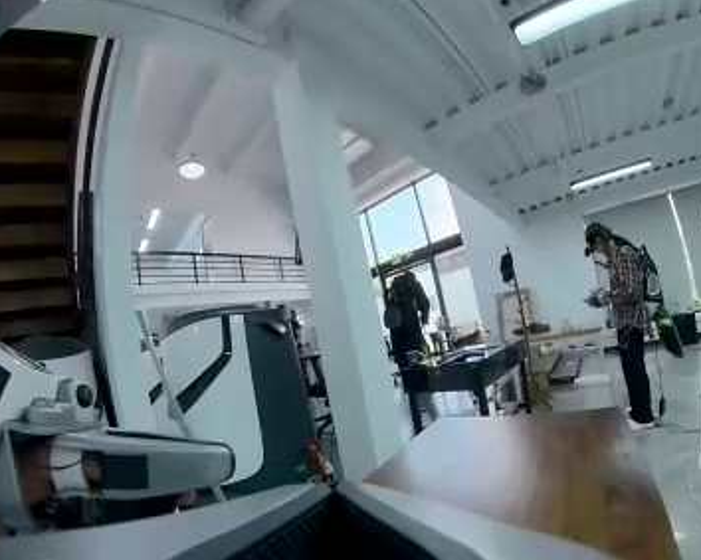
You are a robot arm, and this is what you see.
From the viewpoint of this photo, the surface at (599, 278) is 4.41 metres away.
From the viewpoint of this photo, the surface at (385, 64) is 2.05 metres away.
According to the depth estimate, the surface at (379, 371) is 1.29 metres from the camera.
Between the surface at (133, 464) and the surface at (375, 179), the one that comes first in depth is the surface at (133, 464).
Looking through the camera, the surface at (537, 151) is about 3.40 metres away.
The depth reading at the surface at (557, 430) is 0.64 metres.
